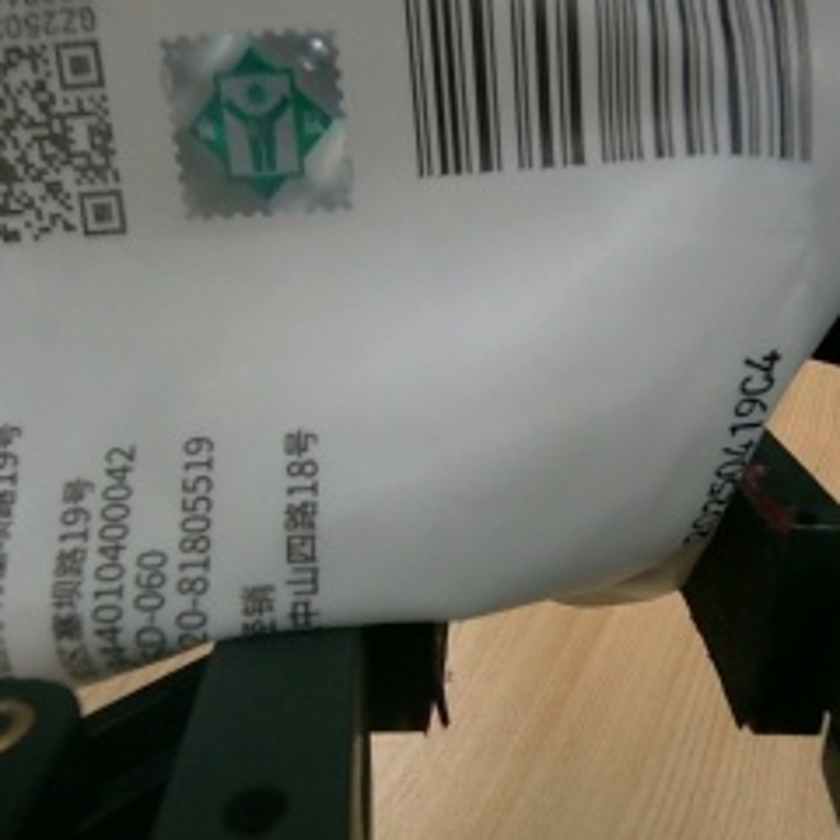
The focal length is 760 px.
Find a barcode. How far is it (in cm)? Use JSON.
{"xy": [558, 82], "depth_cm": 6.1}
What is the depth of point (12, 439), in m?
0.063
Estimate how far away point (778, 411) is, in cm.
34.0
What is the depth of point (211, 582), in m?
0.063
